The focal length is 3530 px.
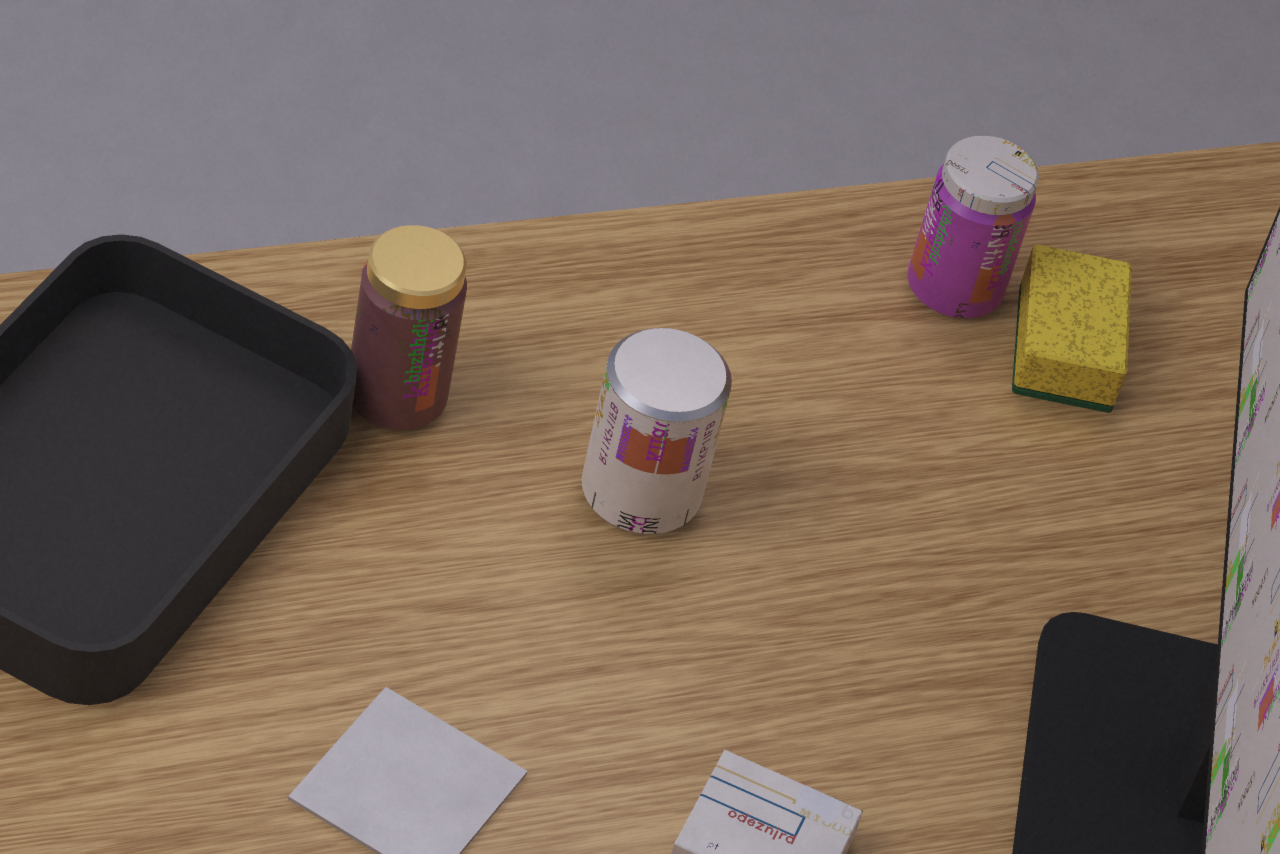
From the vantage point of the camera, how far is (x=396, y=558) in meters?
2.075

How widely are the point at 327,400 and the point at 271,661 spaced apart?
202 mm

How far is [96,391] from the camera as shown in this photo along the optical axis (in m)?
2.121

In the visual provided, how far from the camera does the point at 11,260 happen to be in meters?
3.067

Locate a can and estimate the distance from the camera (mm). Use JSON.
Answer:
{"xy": [655, 430], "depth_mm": 2044}

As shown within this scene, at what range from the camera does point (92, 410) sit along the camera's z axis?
2.110 meters

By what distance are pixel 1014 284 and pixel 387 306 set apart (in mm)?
465

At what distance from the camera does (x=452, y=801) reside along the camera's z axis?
196.1cm

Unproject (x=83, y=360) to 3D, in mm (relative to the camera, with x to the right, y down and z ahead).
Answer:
(-336, -40, 2135)

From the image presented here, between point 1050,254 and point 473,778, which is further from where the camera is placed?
point 1050,254

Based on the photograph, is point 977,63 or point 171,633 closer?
point 171,633

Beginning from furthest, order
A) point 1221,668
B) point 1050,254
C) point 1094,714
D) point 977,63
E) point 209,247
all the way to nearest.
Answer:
point 977,63
point 209,247
point 1050,254
point 1094,714
point 1221,668

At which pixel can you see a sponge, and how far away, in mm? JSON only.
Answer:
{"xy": [1072, 328], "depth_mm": 2235}

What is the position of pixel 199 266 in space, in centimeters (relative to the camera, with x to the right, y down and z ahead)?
(-26.7, -9.7, 214.0)

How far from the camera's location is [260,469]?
2.100 m

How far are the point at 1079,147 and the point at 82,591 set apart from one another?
159.5cm

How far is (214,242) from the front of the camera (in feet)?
10.236

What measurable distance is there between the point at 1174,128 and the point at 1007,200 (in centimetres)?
126.5

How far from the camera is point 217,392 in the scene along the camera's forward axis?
213.5 cm
